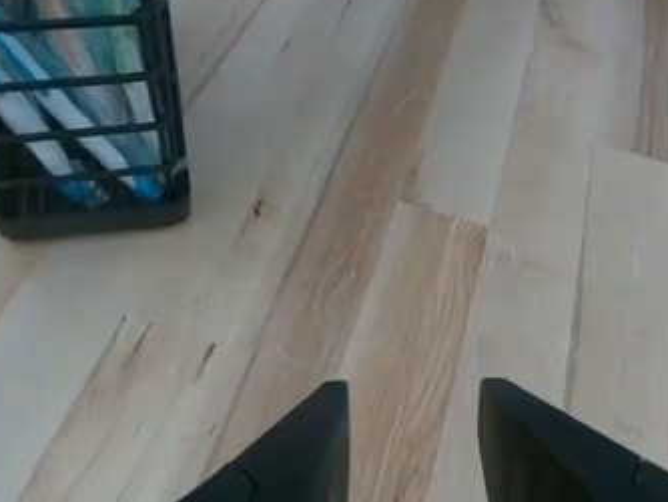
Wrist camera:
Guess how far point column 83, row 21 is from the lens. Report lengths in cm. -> 20.4 cm from the camera.
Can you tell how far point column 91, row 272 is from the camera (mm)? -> Estimated at 270 mm.
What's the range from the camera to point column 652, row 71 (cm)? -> 38.2 cm or so.
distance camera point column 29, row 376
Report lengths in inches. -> Approximately 9.5 in.
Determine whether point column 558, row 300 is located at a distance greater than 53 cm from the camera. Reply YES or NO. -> NO
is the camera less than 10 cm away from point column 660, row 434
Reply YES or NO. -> NO
